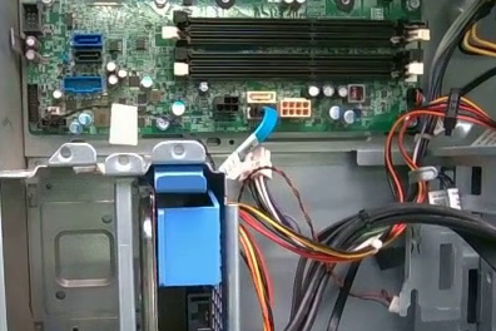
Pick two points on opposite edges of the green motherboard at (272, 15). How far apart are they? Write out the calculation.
Actual size ≈ 24.6 cm
Endpoints: (21, 15), (421, 15)
Size in the image = 421 - 21 = 400 px
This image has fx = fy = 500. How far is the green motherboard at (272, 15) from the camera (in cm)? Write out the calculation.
Depth = focal length * actual size / size in the image = 500 * 24.6 / 400 = 30.8 cm
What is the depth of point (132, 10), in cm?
29.6
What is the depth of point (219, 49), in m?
0.299
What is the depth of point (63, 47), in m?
0.294
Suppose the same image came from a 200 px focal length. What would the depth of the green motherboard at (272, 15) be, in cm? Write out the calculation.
Depth = focal length * actual size / size in the image = 200 * 24.6 / 400 = 12.3 cm
